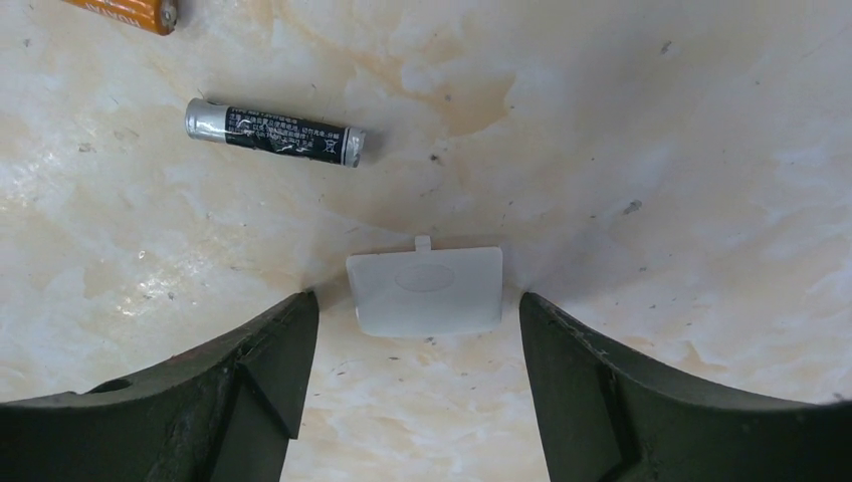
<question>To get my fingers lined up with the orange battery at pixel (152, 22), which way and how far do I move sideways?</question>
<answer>0.054 m to the left</answer>
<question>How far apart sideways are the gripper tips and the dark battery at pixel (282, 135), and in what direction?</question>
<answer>0.031 m to the left</answer>
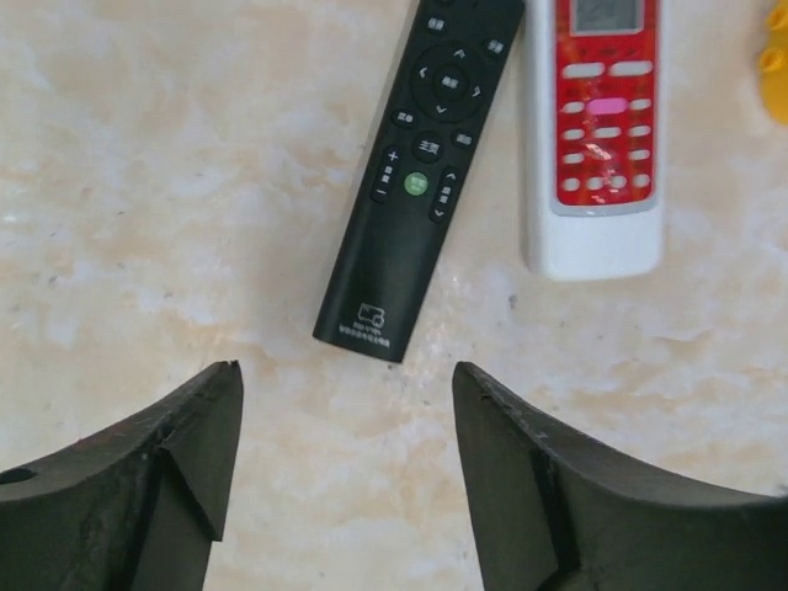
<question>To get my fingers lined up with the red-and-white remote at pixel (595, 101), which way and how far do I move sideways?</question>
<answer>0.096 m to the right</answer>
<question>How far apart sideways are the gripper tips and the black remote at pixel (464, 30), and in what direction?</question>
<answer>0.045 m to the right</answer>
